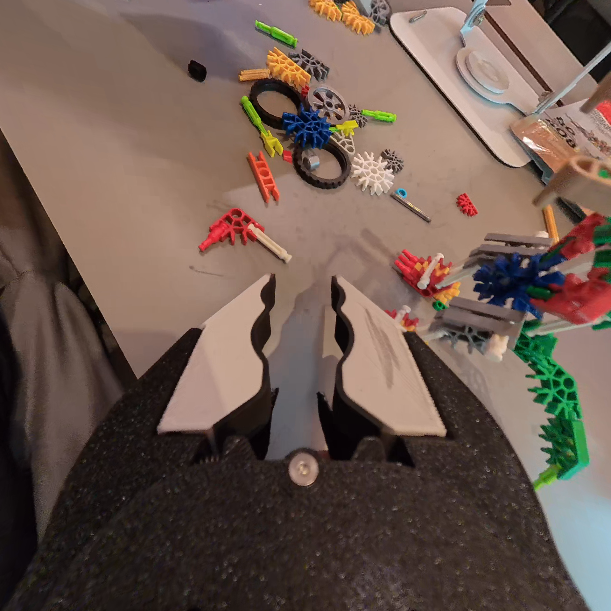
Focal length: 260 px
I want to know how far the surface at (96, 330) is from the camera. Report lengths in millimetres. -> 218 mm.
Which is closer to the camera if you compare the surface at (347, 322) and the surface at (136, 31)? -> The surface at (347, 322).
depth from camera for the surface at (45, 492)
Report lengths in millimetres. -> 157 mm.
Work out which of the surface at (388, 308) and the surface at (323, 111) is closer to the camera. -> The surface at (388, 308).
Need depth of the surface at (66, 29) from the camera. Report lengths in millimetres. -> 170 mm.
